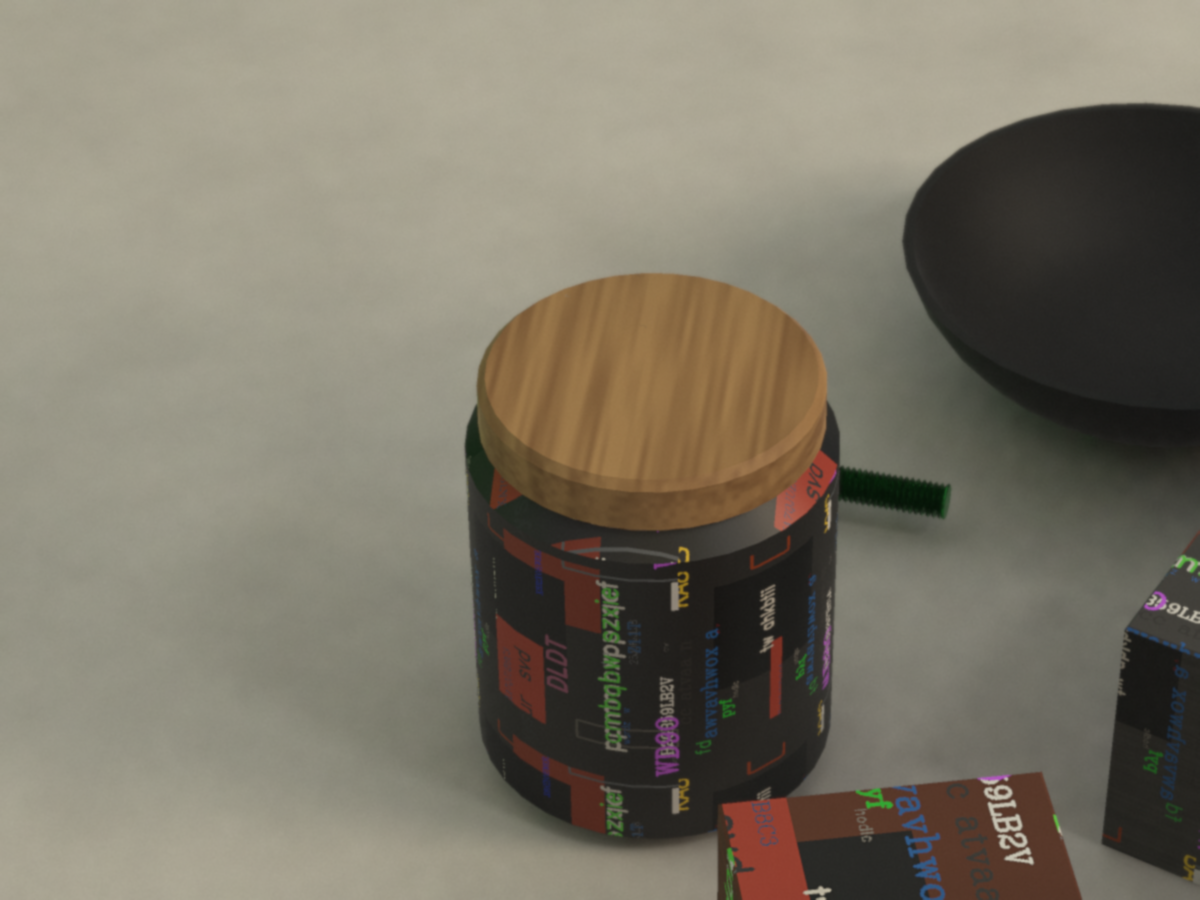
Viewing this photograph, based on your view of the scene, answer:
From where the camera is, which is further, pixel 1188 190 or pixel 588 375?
pixel 1188 190

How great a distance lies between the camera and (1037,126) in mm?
997

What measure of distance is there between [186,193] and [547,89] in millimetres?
122

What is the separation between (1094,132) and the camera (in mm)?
1003

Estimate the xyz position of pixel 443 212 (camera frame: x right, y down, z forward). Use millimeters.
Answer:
(-47, -72, 1037)

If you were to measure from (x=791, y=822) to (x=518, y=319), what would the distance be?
0.142 m

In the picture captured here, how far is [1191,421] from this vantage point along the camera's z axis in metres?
0.899

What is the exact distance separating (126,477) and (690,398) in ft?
0.723

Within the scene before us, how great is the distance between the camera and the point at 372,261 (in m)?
1.019

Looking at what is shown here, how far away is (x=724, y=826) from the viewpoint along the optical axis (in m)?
0.744

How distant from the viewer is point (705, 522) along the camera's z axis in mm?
769

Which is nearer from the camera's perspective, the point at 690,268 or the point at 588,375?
the point at 588,375

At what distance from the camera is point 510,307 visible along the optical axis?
1000 millimetres

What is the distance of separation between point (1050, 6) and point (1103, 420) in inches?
10.00

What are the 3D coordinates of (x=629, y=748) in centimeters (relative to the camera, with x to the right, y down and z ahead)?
(0.7, 7.0, 80.7)

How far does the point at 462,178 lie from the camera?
1.051 meters
